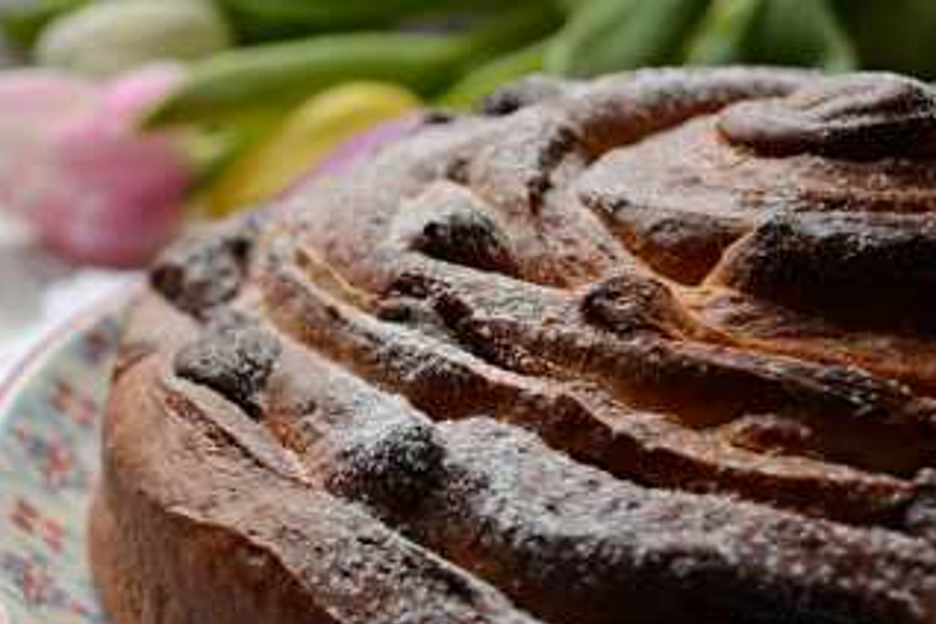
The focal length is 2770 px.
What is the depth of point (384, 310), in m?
0.463
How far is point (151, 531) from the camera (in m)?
0.462
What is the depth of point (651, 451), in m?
0.430
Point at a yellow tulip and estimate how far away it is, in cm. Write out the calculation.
Position in the image: (304, 142)
Opposite edges: (207, 204), (398, 86)
Apparent size = sqrt((398 - 207)^2 + (204 - 86)^2) = 225 px
Real size: about 5.4 cm
Distance = focal length * real size / apparent size = 2770 * 5.4 / 225 = 66.5 cm
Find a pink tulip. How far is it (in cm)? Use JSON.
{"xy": [80, 160], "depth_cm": 67.9}
